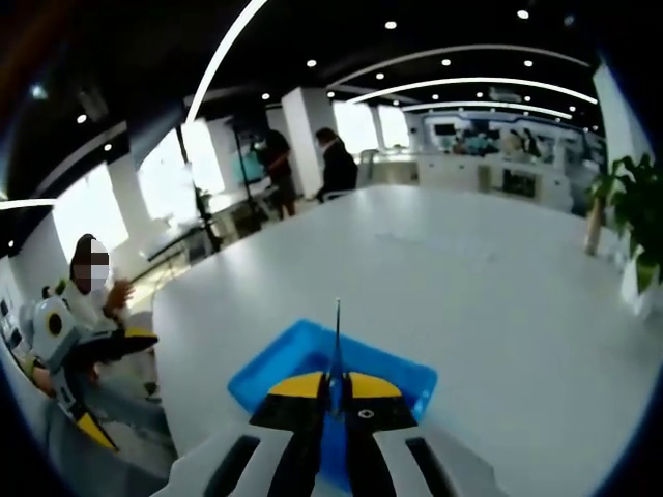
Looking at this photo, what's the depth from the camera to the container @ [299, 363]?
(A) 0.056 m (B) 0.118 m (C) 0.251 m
(C)
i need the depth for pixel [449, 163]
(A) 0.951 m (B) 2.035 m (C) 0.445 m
(B)
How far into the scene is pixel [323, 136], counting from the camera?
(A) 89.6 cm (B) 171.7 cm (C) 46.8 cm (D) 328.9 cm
(B)
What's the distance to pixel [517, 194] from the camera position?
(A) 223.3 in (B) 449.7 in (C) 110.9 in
(C)
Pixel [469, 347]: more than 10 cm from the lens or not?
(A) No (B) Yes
(B)
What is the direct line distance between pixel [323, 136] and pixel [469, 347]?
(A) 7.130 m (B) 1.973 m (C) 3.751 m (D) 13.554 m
(B)
